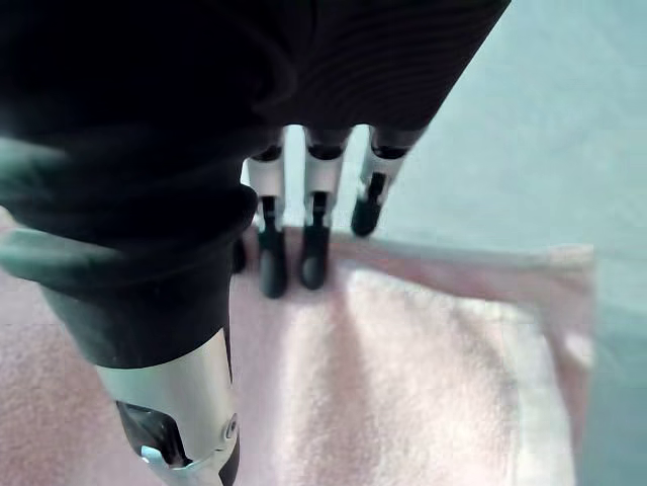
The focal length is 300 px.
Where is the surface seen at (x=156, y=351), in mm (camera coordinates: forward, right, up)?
(64, -34, -21)

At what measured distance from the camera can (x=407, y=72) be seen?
6.2 cm

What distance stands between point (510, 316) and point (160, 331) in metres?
0.189

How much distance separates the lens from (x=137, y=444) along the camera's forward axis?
2.87 inches

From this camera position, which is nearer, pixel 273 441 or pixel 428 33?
pixel 428 33

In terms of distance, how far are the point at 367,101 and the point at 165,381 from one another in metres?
0.076

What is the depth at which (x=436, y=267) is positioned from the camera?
0.593 feet

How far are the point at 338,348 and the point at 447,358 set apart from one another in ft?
0.203

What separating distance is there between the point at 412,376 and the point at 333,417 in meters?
0.049

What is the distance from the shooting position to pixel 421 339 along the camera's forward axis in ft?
0.562

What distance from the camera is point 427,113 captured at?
0.078 metres

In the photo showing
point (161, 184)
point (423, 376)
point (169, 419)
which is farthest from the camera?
point (423, 376)

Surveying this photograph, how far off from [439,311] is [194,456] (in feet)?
0.468

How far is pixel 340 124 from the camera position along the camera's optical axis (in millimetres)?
73

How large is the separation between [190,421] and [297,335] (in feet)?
0.310

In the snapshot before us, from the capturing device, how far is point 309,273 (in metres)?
0.166

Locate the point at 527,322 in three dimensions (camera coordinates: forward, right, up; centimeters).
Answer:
(18.0, 12.5, -4.0)

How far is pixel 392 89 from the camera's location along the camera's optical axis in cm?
6.6

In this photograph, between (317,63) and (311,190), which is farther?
(311,190)

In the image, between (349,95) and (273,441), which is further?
(273,441)

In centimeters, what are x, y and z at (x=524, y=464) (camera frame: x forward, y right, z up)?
(16.3, 11.2, -11.3)

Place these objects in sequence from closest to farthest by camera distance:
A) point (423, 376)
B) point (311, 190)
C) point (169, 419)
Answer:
point (169, 419), point (311, 190), point (423, 376)

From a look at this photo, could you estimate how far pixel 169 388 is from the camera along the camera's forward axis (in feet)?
0.223
